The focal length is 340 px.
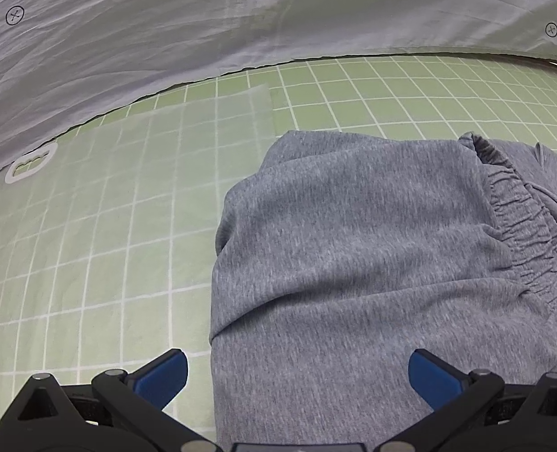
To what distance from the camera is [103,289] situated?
22.9 cm

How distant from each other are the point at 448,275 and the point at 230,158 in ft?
0.67

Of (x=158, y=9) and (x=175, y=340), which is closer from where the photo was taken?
(x=175, y=340)

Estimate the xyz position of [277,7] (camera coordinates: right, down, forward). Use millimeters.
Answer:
(-5, -281, 364)

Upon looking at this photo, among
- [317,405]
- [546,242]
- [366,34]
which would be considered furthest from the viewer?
[366,34]

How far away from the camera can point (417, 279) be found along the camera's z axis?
0.18 meters

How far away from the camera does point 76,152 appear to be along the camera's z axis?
346 mm

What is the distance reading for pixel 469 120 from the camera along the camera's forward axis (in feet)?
1.02

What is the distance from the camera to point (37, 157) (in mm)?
361

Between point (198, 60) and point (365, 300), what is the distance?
38.1 cm

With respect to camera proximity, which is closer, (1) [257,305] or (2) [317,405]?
(2) [317,405]

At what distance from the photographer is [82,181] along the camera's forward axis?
1.017 ft

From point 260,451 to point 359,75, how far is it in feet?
1.32

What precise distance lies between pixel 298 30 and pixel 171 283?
358 millimetres

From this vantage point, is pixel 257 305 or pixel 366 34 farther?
pixel 366 34

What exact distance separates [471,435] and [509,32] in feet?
1.85

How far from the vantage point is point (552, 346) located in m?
0.13

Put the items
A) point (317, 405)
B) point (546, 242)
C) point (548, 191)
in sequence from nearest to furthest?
point (317, 405), point (546, 242), point (548, 191)

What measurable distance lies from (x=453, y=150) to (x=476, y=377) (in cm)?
16.6

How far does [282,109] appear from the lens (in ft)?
1.10

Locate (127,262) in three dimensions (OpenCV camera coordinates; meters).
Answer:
(-0.117, 0.025, 0.241)

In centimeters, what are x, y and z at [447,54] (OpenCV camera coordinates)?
(24.7, -27.2, 41.7)

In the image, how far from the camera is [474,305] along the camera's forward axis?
0.523 ft
